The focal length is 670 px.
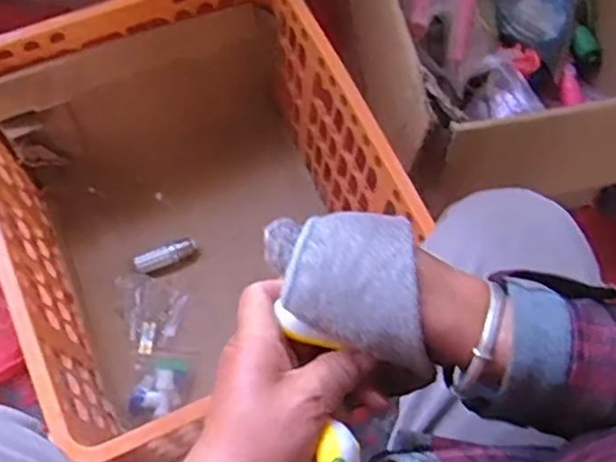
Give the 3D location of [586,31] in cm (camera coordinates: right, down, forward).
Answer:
(38.5, -27.5, 92.4)

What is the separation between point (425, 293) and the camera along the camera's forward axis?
0.333 metres

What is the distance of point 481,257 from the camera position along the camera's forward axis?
518 mm

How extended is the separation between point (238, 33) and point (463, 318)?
702 mm

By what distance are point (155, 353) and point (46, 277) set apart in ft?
0.601

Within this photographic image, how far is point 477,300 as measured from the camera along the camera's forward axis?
0.340 metres

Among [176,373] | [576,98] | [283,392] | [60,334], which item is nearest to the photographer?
[283,392]

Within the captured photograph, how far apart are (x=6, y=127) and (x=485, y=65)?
596 millimetres

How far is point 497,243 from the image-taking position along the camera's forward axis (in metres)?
0.512

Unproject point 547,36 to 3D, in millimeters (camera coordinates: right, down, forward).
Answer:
(326, -266, 913)

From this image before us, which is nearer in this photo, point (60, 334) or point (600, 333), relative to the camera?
point (600, 333)

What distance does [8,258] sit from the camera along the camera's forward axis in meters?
0.637

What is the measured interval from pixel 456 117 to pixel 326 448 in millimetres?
469

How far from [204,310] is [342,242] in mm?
592

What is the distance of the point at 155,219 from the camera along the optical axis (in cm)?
100.3

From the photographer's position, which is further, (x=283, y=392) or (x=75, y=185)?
(x=75, y=185)

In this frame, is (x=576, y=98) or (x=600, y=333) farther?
(x=576, y=98)

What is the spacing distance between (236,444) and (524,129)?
1.682 ft

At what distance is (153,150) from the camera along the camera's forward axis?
98.8cm

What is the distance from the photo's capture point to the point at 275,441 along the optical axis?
0.309 metres

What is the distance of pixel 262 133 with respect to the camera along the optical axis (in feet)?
3.308

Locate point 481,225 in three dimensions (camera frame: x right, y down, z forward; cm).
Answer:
(13.6, -0.4, 53.0)

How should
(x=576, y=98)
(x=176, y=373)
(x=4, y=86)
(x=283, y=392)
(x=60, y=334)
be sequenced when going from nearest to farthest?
(x=283, y=392) < (x=60, y=334) < (x=4, y=86) < (x=176, y=373) < (x=576, y=98)
